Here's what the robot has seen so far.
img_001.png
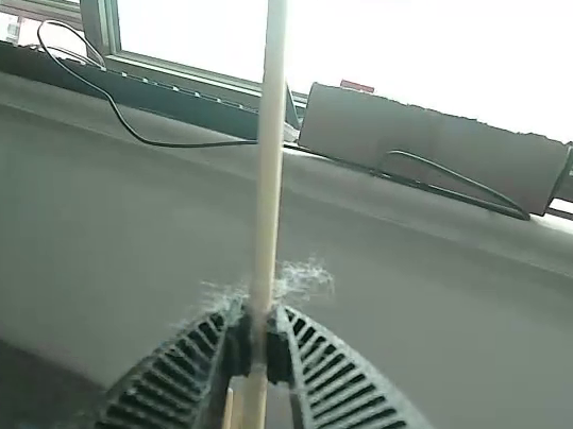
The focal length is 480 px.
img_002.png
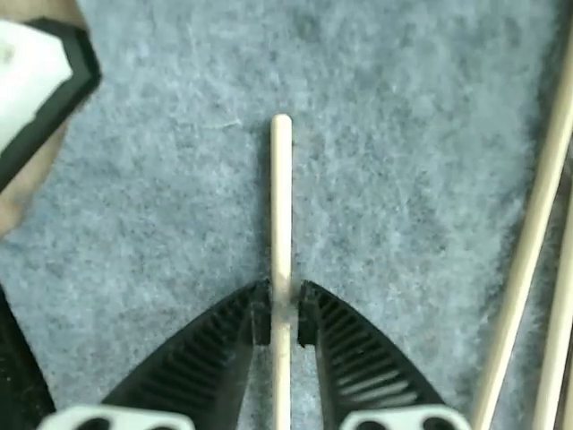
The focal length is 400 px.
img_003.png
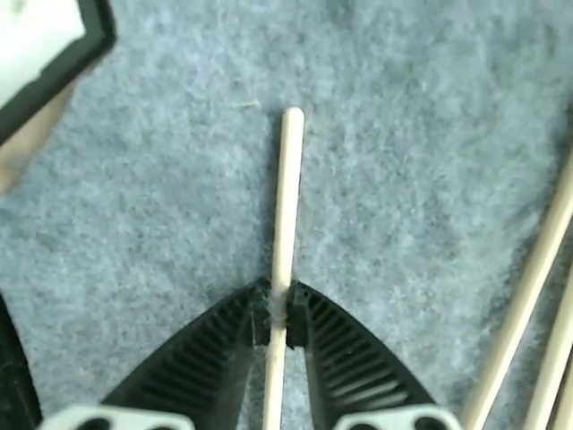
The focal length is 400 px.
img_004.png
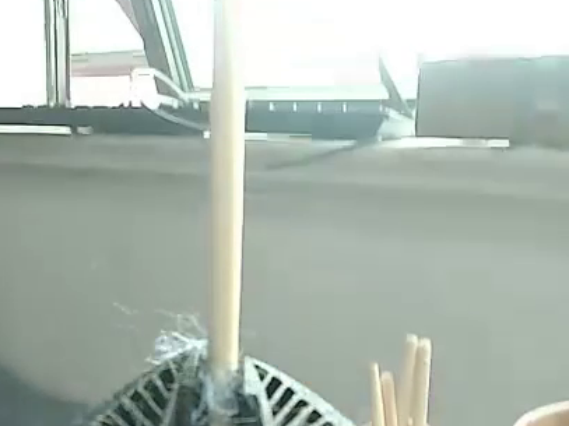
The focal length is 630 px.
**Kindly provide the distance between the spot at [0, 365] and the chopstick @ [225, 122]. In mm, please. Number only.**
703

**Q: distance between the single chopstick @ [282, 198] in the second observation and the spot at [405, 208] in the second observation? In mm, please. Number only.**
36

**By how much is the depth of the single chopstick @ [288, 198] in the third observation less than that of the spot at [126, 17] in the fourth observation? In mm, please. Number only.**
1037

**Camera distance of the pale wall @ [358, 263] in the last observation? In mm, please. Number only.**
493

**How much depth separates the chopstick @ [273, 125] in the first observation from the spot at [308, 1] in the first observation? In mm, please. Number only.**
603

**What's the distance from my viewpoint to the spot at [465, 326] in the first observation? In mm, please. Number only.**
367

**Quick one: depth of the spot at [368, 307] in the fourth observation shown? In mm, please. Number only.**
493

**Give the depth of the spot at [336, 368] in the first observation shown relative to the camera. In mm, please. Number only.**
97

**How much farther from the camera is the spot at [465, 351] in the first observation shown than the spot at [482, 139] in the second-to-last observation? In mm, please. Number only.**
260

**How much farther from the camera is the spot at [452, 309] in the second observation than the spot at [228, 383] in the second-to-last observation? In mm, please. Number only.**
38

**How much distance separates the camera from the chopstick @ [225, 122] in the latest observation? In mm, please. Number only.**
109

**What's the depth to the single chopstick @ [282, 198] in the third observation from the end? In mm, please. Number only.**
114

